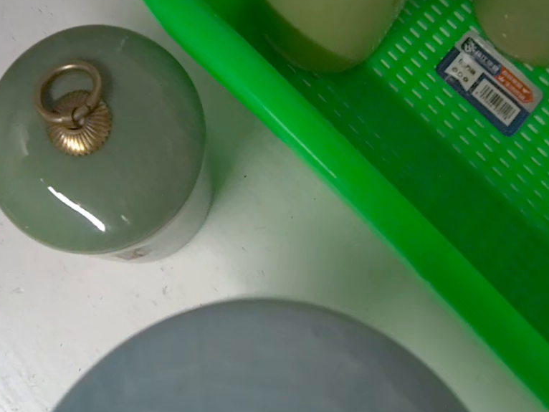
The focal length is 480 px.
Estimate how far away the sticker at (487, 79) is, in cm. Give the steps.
Physical span ~ 5.6 cm
Edges: (452, 48), (529, 117)
Apparent span = sqrt((529 - 452)**2 + (117 - 48)**2) = 103 px
Depth = focal length * physical span / apparent span = 480 * 5.6 / 103 = 26.1 cm
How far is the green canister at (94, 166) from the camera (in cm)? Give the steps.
Physical span ~ 7.8 cm
Edges: (83, 26), (102, 255)
Apparent span = sqrt((102 - 83)**2 + (255 - 26)**2) = 230 px
Depth = focal length * physical span / apparent span = 480 * 7.8 / 230 = 16.3 cm
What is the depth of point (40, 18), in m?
0.272
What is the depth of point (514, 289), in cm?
25.2
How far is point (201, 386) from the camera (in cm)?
7.0
